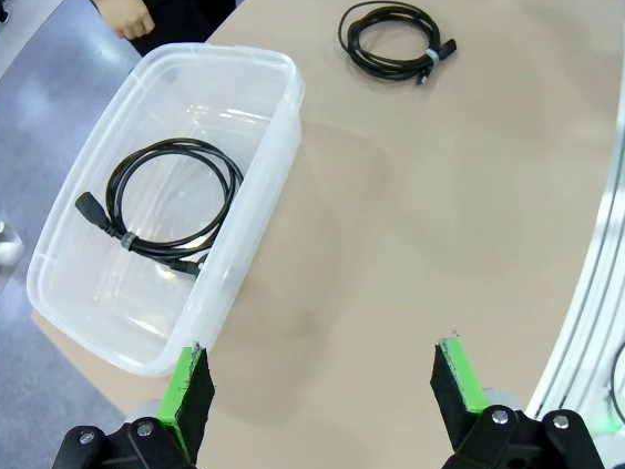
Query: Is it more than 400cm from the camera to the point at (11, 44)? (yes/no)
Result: No
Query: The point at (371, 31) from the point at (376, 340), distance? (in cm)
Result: ~41.7cm
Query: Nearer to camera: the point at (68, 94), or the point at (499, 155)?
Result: The point at (499, 155)
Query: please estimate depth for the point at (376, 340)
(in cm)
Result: ~38.6cm
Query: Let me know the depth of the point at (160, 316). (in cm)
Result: ~42.8cm
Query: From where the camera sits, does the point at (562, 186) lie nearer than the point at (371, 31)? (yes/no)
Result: Yes
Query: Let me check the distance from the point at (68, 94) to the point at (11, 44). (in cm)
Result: ~139.0cm
